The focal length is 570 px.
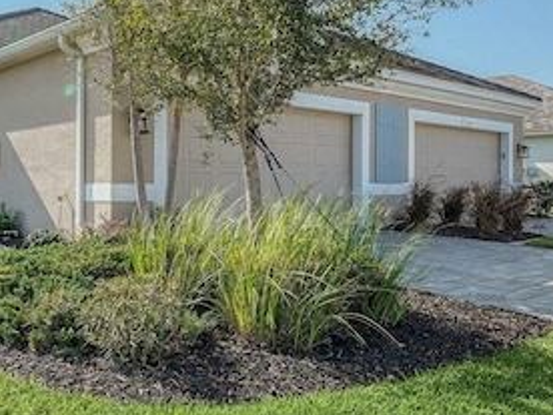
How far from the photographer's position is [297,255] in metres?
4.67

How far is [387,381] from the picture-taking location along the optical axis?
400 centimetres

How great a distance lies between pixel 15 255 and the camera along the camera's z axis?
6.41m

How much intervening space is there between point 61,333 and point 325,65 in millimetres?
3273

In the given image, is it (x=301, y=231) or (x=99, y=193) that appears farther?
(x=99, y=193)

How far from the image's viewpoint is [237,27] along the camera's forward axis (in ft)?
16.0

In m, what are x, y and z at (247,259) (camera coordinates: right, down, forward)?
(-0.26, 0.41, 4.61)

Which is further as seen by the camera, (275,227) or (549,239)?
(549,239)

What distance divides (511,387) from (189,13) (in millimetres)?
3795

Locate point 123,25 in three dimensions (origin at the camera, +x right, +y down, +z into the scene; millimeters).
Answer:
(-1603, -1900, 5663)

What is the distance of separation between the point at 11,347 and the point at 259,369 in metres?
1.92

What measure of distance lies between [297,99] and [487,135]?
8.08 m

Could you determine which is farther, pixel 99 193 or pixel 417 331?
pixel 99 193

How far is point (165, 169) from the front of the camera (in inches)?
337

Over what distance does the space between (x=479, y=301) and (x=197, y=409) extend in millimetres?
4130

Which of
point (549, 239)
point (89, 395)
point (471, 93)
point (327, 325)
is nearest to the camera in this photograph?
point (89, 395)

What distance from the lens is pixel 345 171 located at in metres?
12.3

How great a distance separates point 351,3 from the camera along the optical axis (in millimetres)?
5148

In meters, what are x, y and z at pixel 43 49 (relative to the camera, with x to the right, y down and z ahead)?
(-3.82, -2.59, 8.72)

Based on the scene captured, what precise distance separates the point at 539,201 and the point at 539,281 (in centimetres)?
1110

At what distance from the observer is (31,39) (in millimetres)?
8441

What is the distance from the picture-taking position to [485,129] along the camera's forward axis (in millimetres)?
16078

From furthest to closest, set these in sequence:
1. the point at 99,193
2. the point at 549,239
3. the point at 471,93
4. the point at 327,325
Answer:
the point at 471,93
the point at 549,239
the point at 99,193
the point at 327,325
